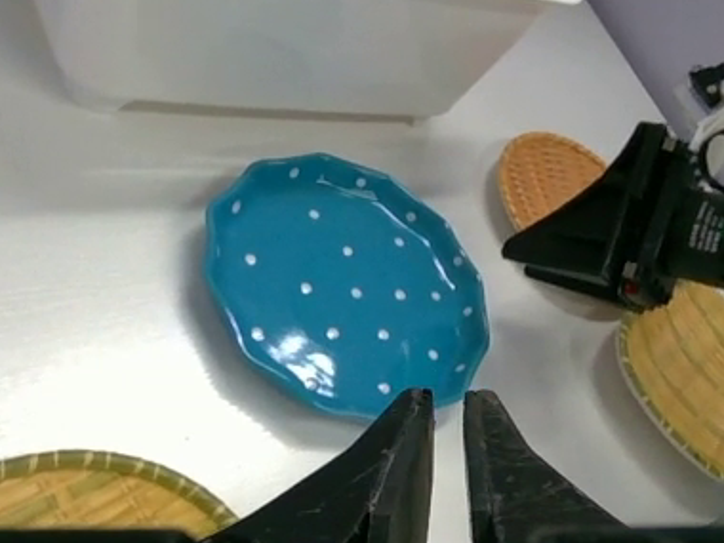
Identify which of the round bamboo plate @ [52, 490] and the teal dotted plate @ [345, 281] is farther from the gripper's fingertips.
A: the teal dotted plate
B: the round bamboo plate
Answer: A
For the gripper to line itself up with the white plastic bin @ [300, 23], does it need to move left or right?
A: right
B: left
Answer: B
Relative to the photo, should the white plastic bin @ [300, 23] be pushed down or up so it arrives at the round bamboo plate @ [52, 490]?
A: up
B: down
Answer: B
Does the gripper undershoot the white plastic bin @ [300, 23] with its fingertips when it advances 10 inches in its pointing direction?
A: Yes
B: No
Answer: A
